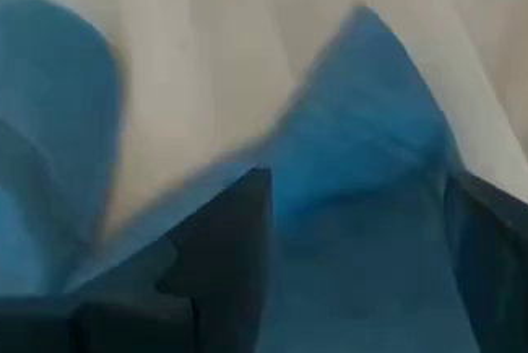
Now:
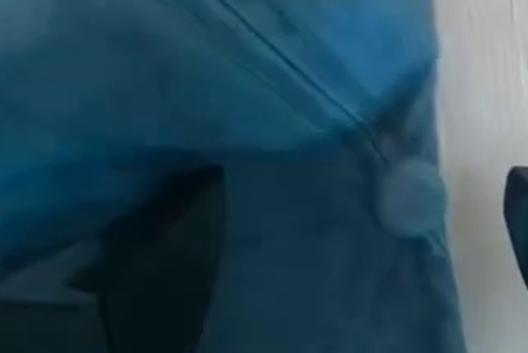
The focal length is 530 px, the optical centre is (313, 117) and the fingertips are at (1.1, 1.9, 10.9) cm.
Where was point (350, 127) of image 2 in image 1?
[420, 174]
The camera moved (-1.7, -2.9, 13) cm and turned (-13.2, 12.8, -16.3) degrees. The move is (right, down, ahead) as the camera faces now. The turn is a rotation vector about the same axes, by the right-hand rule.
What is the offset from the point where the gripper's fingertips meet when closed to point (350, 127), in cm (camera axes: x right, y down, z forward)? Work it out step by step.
Match in image 1: (420, 174)
Lens distortion: small
Corrected for the turn = (420, 174) rotated by (13.2, -12.8, 16.3) degrees = (299, 63)
Disparity in y = 63 - 127 = -64 px
Pixels from centre = 63 - 117 = -54 px
Depth = (focal length × move down - pixels from centre × move ahead) / disparity = (530 × (-2.9) - (-54) × 13) / (-64) = (-1537 - (-702)) / (-64) = -835 / (-64) = 13.0 cm
Right of the camera = (x - centre x) × depth / focal length = (350 - 313) × 13.0 / 530 = 0.9 cm
Down from the camera = (y - centre y) × depth / focal length = (127 - 117) × 13.0 / 530 = 0.2 cm
Offset = (right, down, depth) - fingertips = (0.9, 0.2, 13.0) - (1.1, 1.9, 10.9) = (-0.2, -1.7, 2.1) cm
Between the fingers? no
